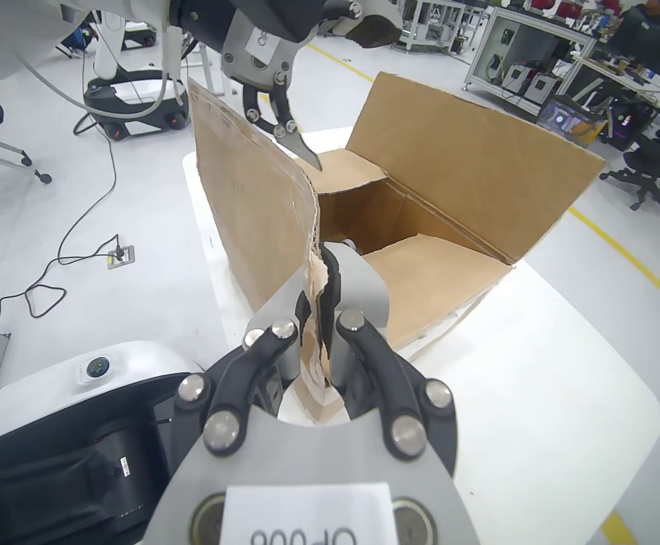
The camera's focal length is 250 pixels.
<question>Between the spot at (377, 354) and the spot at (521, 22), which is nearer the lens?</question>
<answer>That would be the spot at (377, 354).</answer>
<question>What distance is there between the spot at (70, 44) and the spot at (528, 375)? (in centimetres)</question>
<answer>Straight line: 522.1 cm.</answer>
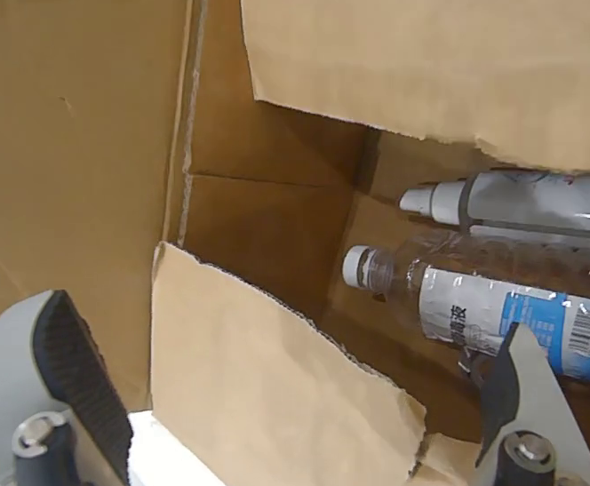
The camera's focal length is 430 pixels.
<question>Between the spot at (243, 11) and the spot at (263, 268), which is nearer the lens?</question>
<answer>That would be the spot at (243, 11).</answer>
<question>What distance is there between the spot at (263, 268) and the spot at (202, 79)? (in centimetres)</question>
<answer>Straight line: 13.3 cm.</answer>
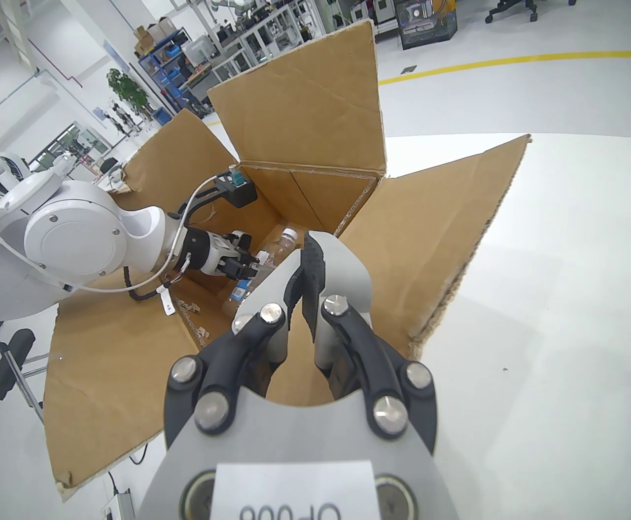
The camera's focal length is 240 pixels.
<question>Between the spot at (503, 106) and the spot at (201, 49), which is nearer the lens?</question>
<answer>That would be the spot at (503, 106).</answer>
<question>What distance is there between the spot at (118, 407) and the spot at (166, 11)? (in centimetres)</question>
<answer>Straight line: 720.1 cm.</answer>
